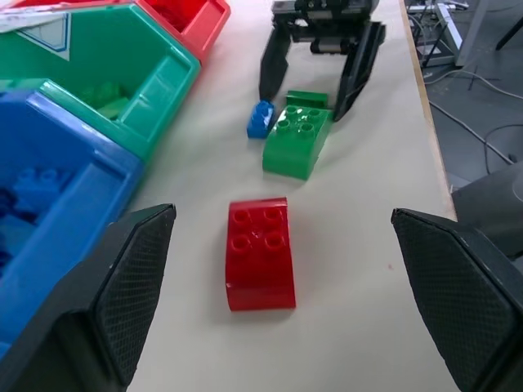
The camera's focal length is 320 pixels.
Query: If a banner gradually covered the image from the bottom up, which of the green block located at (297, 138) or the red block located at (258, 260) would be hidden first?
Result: the red block
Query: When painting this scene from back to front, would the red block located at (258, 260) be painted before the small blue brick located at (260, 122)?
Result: no
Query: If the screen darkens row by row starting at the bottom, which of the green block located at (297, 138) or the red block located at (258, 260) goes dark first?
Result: the red block
